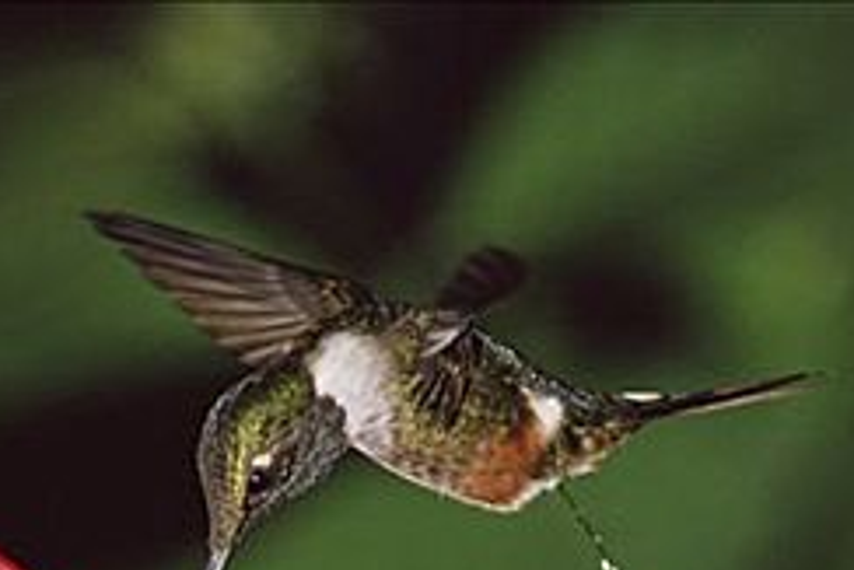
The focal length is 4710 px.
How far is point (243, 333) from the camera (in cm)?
50.3
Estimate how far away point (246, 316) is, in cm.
50.4
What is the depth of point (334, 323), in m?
0.49
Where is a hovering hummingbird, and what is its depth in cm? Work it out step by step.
Position in the image: (376, 389)
Edge pixels: (89, 215), (789, 389)
Size in the image = √((789 - 89)² + (389 - 215)²) = 721 px
Actual size ≈ 7.6 cm
Depth = focal length × actual size / size in the image = 4710 × 7.6 / 721 = 49.6 cm
